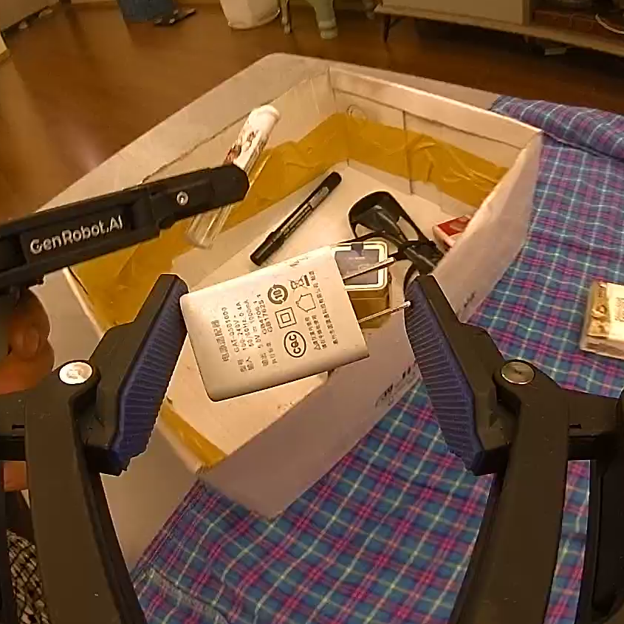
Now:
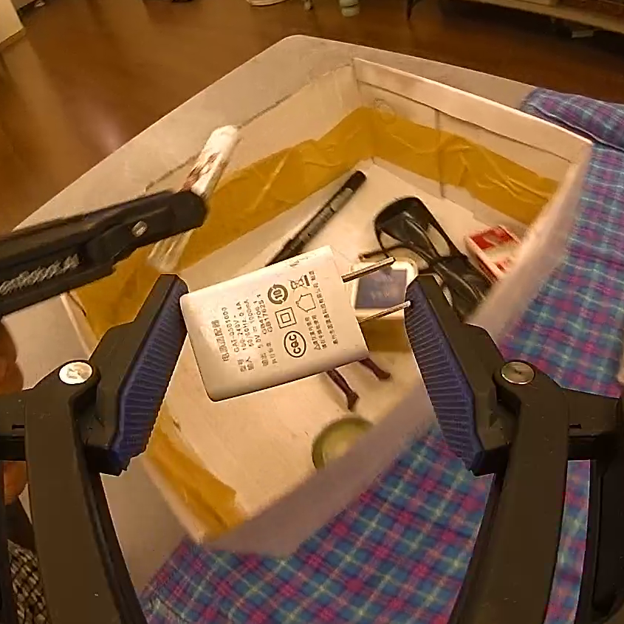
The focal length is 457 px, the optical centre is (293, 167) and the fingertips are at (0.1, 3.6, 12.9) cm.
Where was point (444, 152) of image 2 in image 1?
[412, 150]
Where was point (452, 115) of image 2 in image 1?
[418, 115]
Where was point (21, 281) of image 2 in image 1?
[64, 239]
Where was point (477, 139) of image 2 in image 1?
[441, 135]
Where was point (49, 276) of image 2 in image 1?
[94, 234]
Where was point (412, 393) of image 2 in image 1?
[379, 356]
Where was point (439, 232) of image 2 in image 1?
[408, 222]
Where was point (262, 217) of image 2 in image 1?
[246, 213]
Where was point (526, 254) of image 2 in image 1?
[476, 228]
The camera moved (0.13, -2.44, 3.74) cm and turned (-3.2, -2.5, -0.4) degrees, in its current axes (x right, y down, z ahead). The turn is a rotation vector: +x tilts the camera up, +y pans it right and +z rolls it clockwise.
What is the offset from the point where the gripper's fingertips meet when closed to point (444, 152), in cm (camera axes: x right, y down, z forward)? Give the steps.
Match in image 1: (412, 150)
Lens distortion: small
Corrected for the turn = (412, 150) rotated by (3.2, 2.5, 0.4) degrees = (434, 125)
Shift in y = 125 − 152 = -27 px
Pixels from centre = 125 − 167 = -42 px
Depth = (focal length × move down − pixels from centre × move ahead) ÷ shift = (457 × (-2.44) − (-42) × 3.74) ÷ (-27) = (-1115.08 − (-157.08)) ÷ (-27) = -958 ÷ (-27) = 35.5 cm
Right of the camera ≈ 12.1 cm
Down from the camera ≈ -1.2 cm
From the fingertips = (right, down, depth) − fingertips = (12.1, -1.2, 35.5) − (0.1, 3.6, 12.9) = (12.0, -4.8, 22.6) cm
Between the fingers? no
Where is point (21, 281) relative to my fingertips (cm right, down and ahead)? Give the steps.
Match in image 1: (64, 239)
Lens distortion: too large to triangulate
Depth by eye ≈ 11.9 cm
Right of the camera ≈ -8.4 cm
Down from the camera ≈ 3.5 cm
From the fingertips = (right, down, depth) − fingertips = (-8.4, 3.5, 11.9) − (0.1, 3.6, 12.9) = (-8.5, -0.1, -1.0) cm
Between the fingers? no
